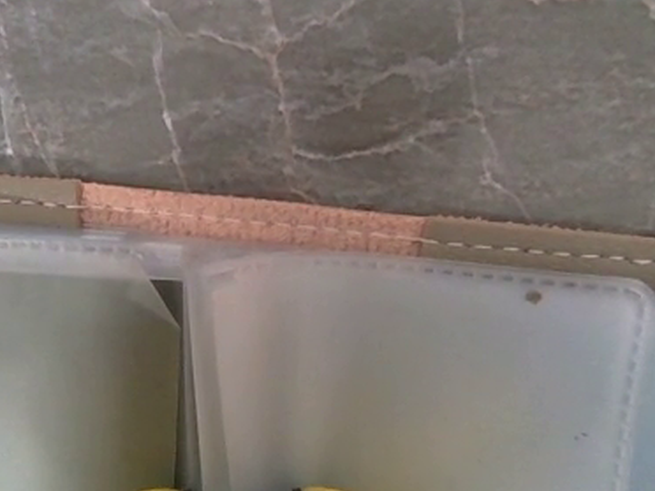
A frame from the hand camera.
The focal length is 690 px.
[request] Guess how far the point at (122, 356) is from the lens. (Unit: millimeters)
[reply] ~84 mm
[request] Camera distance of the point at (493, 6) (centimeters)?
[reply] ~8.2 cm
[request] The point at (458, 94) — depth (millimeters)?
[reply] ~84 mm
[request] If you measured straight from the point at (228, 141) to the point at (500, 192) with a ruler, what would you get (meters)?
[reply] ~0.034 m
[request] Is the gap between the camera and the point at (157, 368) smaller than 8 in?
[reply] yes
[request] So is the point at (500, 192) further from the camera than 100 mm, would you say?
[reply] no
